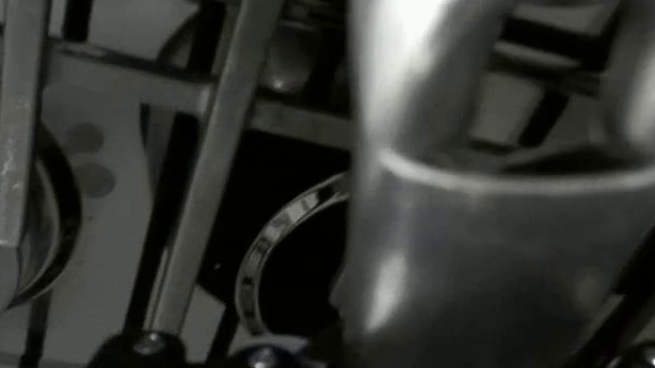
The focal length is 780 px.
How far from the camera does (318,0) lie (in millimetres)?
194

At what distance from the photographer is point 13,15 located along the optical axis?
17.9cm

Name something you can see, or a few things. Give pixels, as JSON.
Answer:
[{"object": "handle", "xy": [473, 282]}]

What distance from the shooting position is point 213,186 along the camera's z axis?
211mm

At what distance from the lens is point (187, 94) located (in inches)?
7.80

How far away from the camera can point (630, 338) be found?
0.272 metres

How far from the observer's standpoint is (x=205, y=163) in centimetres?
20.6

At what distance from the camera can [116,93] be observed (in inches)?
7.73

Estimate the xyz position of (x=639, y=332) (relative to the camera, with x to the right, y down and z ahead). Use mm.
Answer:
(103, 50, 268)

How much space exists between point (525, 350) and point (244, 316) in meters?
0.155

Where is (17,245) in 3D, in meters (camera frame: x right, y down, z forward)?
(-0.091, 0.018, 0.223)

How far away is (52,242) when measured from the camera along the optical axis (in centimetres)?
24.7
